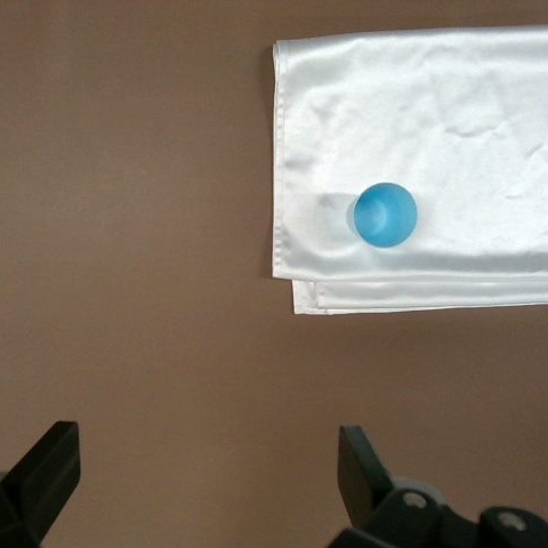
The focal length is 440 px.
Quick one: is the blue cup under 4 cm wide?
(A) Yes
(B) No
B
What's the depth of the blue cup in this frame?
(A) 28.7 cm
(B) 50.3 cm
B
